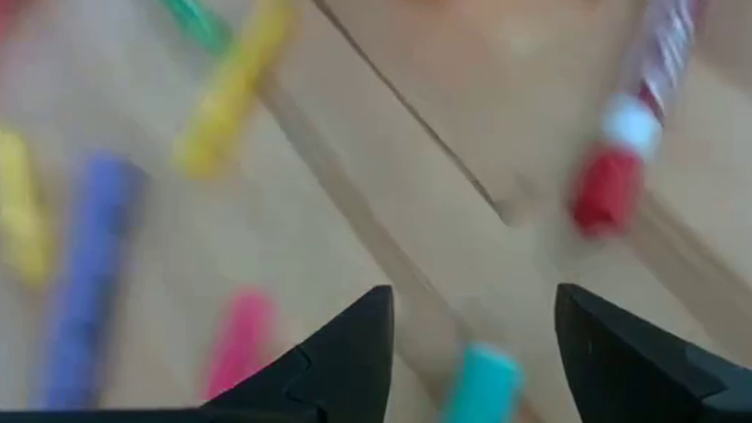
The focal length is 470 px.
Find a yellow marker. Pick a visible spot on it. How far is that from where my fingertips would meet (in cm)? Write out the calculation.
Where the fingertips would meet: at (485, 308), depth ≈ 10.9 cm
Yellow marker: at (205, 146), depth ≈ 19.1 cm
Forward = object depth - fingertip depth = 19.1 - 10.9 = 8.2 cm
Right of the fingertips ≈ -10.6 cm
Down from the fingertips ≈ -5.2 cm
Distance = sqrt(forward^2 + right^2 + down^2) = sqrt(8.2^2 + (-10.6)^2 + (-5.2)^2) = 14.4 cm
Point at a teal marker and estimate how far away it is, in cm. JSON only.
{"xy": [478, 413], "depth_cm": 14.3}
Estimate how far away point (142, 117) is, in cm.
21.0
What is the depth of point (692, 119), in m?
0.16
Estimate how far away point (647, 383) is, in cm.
7.0
